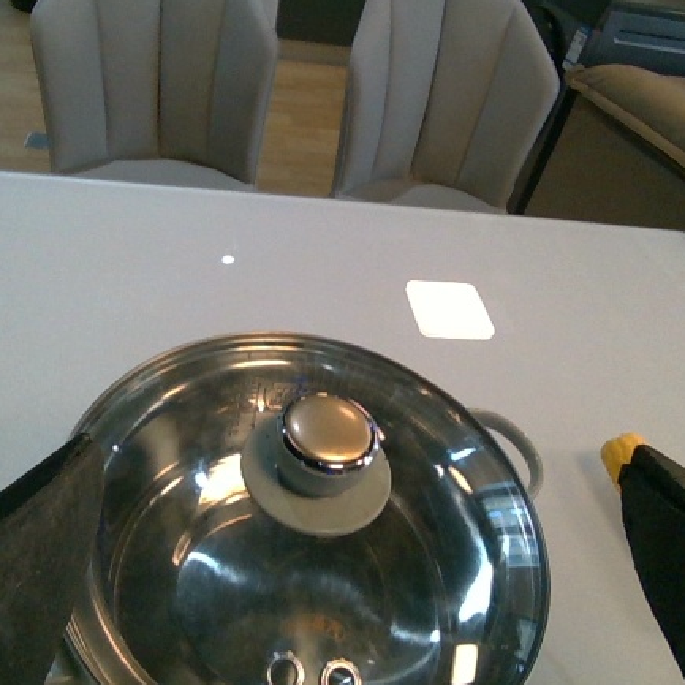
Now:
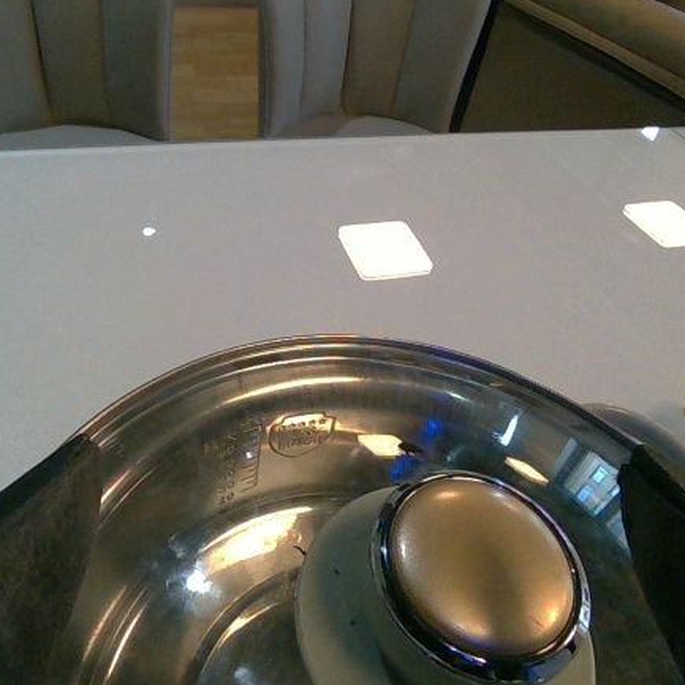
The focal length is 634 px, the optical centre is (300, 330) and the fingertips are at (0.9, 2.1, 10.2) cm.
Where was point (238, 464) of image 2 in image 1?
[242, 409]
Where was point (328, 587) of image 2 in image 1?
[261, 442]
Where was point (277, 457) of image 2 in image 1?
[268, 408]
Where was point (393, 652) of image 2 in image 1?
[282, 466]
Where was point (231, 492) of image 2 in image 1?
[236, 429]
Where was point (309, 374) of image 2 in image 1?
[296, 358]
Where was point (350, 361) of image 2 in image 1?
[326, 355]
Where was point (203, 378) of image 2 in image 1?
[227, 347]
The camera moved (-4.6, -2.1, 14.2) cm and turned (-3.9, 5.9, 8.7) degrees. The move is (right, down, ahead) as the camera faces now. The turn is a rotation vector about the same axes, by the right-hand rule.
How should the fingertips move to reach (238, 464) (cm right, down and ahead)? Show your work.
In image 1: (242, 409)
Lens distortion: small
Corrected for the turn = (242, 409) rotated by (3.9, -5.9, -8.7) degrees = (186, 379)
Shift in y = 379 - 464 = -85 px
Pixels from centre = 379 - 330 = 49 px
Depth = (focal length * move down - pixels from centre * move ahead) / shift = (634 * (-2.1) - 49 * 14.2) / (-85) = (-1331.4 - 695.8) / (-85) = -2027.2 / (-85) = 23.8 cm
Right of the camera = (x - centre x) * depth / focal length = (238 - 300) * 23.8 / 634 = -2.3 cm
Down from the camera = (y - centre y) * depth / focal length = (464 - 330) * 23.8 / 634 = 5.0 cm
From the fingertips = (right, down, depth) - fingertips = (-2.3, 5.0, 23.8) - (0.9, 2.1, 10.2) = (-3.2, 2.9, 13.6) cm
Would the fingertips close on that exact spot? no
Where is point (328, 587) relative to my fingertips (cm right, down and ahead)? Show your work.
In image 1: (261, 442)
Lens distortion: small
Corrected for the turn = (261, 442) rotated by (3.9, -5.9, -8.7) degrees = (210, 409)
Shift in y = 409 - 587 = -178 px
Pixels from centre = 409 - 330 = 79 px
Depth = (focal length * move down - pixels from centre * move ahead) / shift = (634 * (-2.1) - 79 * 14.2) / (-178) = (-1331.4 - 1121.8) / (-178) = -2453.2 / (-178) = 13.8 cm
Right of the camera = (x - centre x) * depth / focal length = (328 - 300) * 13.8 / 634 = 0.6 cm
Down from the camera = (y - centre y) * depth / focal length = (587 - 330) * 13.8 / 634 = 5.6 cm
From the fingertips = (right, down, depth) - fingertips = (0.6, 5.6, 13.8) - (0.9, 2.1, 10.2) = (-0.3, 3.5, 3.6) cm
Would the fingertips close on that exact spot? no
